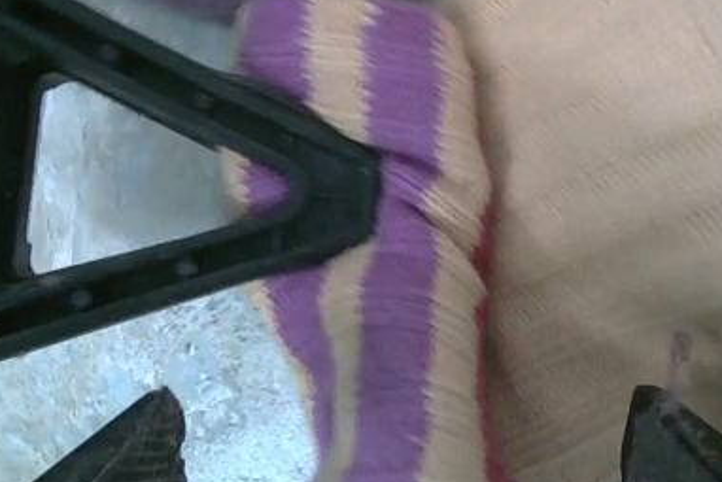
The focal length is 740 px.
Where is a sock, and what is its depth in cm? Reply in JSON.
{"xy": [382, 327], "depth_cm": 10.6}
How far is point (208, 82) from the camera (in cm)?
11.2
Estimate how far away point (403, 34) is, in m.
0.12
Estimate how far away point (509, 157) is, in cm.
12.5
